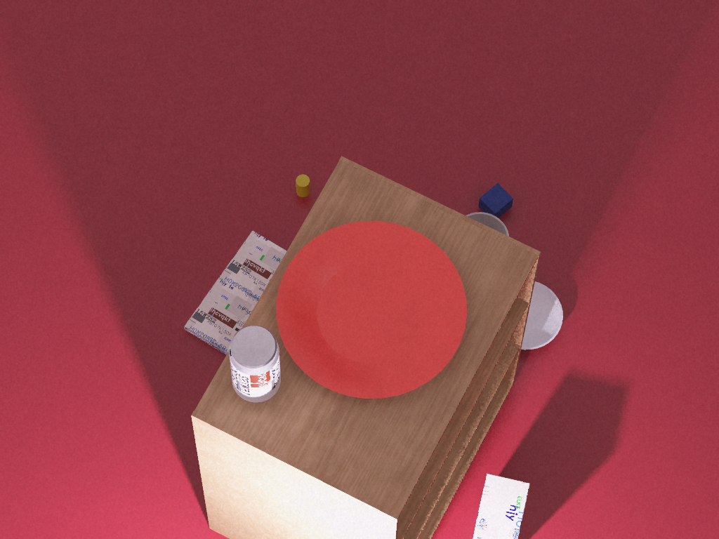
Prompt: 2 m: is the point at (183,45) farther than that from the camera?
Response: Yes.

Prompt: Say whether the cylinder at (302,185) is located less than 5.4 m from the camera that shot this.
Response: Yes.

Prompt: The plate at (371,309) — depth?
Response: 3.22 m.

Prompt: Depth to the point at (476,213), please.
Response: 3.72 m.

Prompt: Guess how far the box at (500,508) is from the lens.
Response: 3.52 m.

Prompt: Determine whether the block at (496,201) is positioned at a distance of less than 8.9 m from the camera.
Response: Yes.

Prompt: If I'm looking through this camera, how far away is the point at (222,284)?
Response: 3.78 m.

